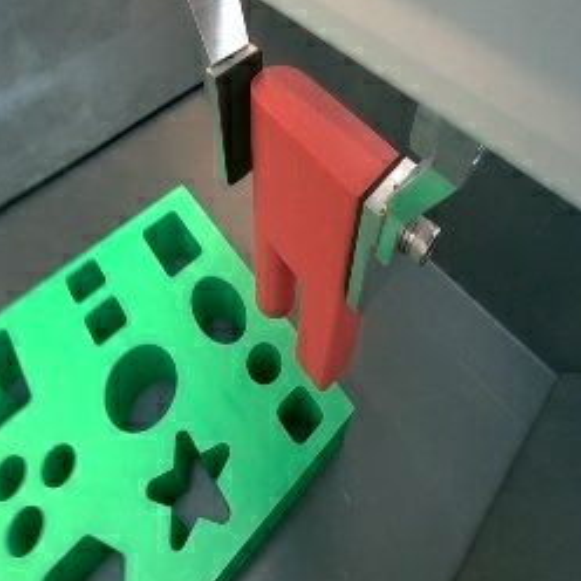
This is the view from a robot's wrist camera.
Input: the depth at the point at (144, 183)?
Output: 42.5 cm.
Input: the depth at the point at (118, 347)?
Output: 27.8 cm.
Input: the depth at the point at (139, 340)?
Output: 28.1 cm.
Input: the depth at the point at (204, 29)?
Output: 12.5 cm.
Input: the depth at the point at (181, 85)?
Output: 49.3 cm.
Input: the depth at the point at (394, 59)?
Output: 7.6 cm.
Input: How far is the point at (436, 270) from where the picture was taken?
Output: 38.4 cm.
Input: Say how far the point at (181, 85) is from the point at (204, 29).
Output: 41.2 cm.
